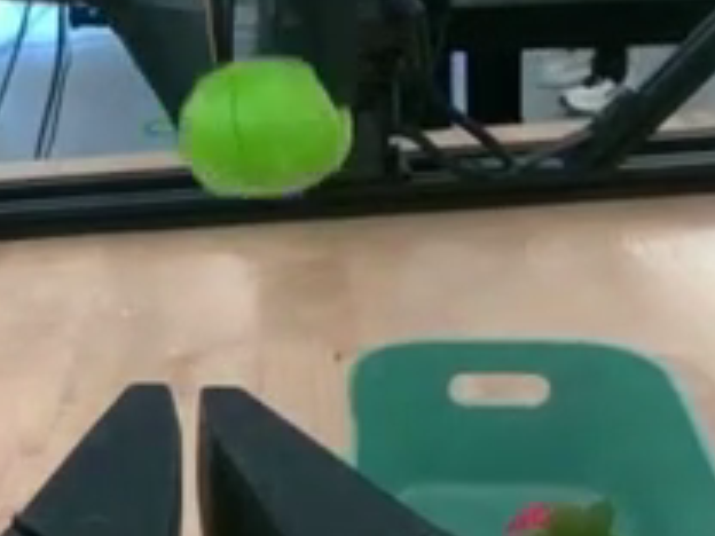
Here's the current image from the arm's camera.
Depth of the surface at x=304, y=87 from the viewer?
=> 12.8 inches
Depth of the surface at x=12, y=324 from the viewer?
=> 22.5 inches
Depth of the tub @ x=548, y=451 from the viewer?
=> 16.6 inches
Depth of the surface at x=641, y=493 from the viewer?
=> 15.6 inches
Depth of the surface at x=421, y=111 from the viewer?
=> 29.4 inches
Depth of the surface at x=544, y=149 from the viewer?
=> 28.3 inches
